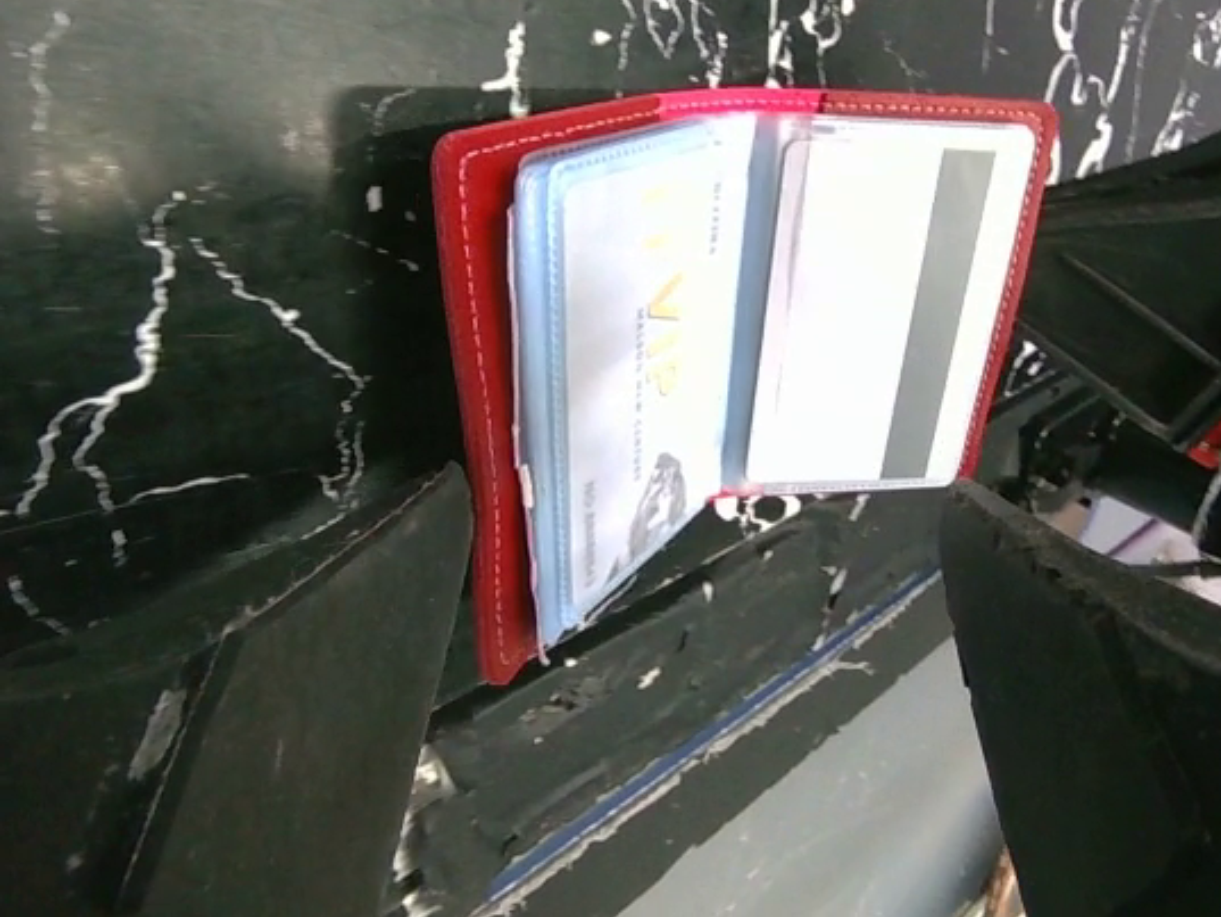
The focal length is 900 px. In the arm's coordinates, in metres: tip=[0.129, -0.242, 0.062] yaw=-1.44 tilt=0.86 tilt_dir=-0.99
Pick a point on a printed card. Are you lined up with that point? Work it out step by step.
Printed card: pixel (626, 365)
Spot straight below the gripper: (594, 431)
Gap right in the picture ≈ 0.011 m
Gap up in the picture ≈ 0.009 m
Picture right, in the arm's axes = (cos(yaw), sin(yaw)) = (cos(-1.44), sin(-1.44)) = (0.130, -0.991)
Picture up, in the arm's axes = (-sin(yaw), cos(yaw)) = (0.991, 0.130)
Move = gap right × picture right + gap up × picture up = 0.011 × (0.130, -0.991) + 0.009 × (0.991, 0.130) = (0.010, -0.010) m
Goal = tip + move = (0.129, -0.242) + (0.010, -0.010) = (0.139, -0.252) m
Length of the move = √(0.010² + (-0.010)²) = 0.014 m
Lined up (within 0.02 m)? 0.014 < 0.02, so yes
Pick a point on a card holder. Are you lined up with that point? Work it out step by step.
Card holder: pixel (751, 353)
Spot straight below the gripper: (594, 431)
Gap right in the picture ≈ 0.052 m
Gap up in the picture ≈ -0.007 m, ignoring height (the point only appears above the landing spot because of the viewpoint)
Picture right, in the arm's axes = (cos(yaw), sin(yaw)) = (cos(-1.44), sin(-1.44)) = (0.130, -0.991)
Picture up, in the arm's axes = (-sin(yaw), cos(yaw)) = (0.991, 0.130)
Move = gap right × picture right + gap up × picture up = 0.052 × (0.130, -0.991) + (-0.007) × (0.991, 0.130) = (0.000, -0.052) m
Goal = tip + move = (0.129, -0.242) + (0.000, -0.052) = (0.129, -0.294) m
Length of the move = √(0.000² + (-0.052)²) = 0.052 m
Lined up (within 0.02 m)? 0.052 ≥ 0.02, so no
